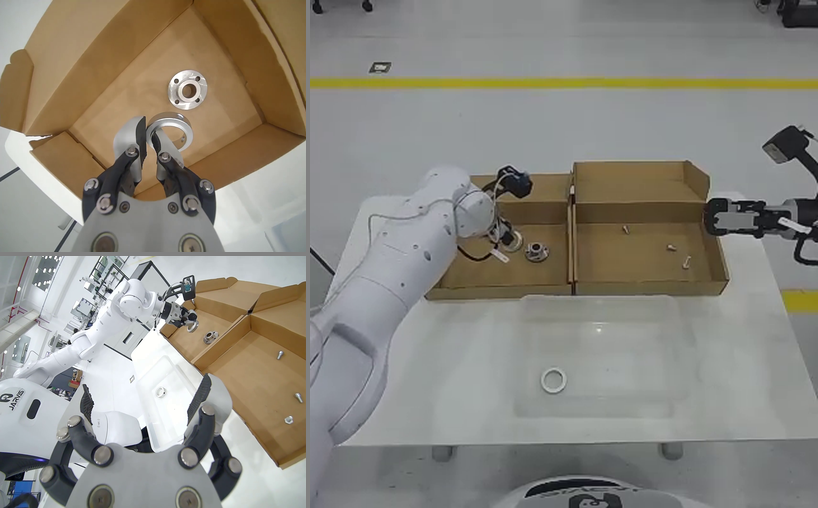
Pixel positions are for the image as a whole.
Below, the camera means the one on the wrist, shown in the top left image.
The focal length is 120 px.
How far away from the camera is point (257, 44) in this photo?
100mm

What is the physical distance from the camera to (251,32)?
97 millimetres

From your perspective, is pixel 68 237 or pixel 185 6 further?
pixel 68 237

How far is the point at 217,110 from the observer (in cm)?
17.4

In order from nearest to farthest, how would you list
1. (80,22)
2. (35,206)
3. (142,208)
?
1. (142,208)
2. (80,22)
3. (35,206)

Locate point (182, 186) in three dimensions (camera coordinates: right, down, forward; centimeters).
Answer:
(2.0, 3.5, 6.8)

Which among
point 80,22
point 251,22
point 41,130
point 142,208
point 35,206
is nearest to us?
point 142,208

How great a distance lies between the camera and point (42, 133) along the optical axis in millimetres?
186

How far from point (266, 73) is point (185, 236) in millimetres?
169

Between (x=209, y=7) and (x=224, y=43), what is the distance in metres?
0.05

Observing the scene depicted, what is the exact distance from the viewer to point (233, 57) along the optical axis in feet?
0.47

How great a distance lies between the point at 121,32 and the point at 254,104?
0.674ft

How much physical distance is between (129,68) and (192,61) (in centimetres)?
9.3

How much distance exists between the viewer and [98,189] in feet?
0.23

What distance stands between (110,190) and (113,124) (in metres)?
0.15

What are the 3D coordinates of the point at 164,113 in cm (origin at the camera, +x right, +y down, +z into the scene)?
(1.7, -1.6, 12.4)

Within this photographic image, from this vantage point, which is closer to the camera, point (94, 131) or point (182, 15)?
point (182, 15)

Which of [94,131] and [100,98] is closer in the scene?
[100,98]

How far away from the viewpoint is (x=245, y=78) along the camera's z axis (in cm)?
15.2

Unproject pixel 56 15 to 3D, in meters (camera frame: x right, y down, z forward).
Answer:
(-0.200, -0.243, 0.217)

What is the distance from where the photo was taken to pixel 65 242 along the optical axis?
46.7cm

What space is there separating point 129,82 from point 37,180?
1.217 feet

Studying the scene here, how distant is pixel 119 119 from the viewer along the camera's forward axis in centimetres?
20.2
